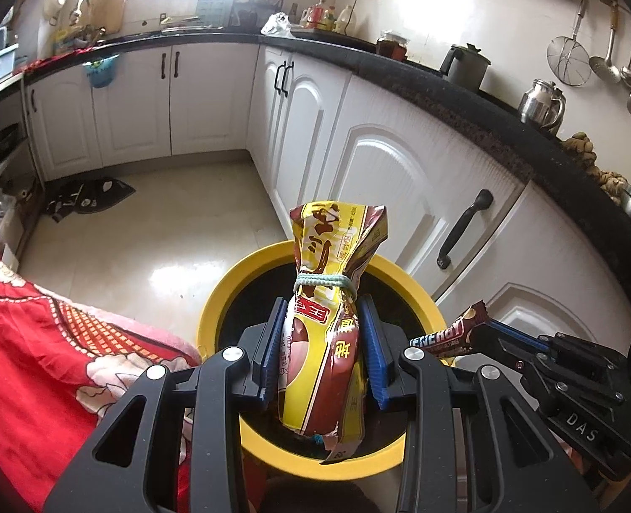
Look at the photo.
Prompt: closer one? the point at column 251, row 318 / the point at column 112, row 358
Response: point at column 112, row 358

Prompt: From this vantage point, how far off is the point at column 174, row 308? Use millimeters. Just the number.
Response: 743

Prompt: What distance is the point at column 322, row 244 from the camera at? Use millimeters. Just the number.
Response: 125

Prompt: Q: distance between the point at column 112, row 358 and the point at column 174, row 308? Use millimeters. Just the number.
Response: 703

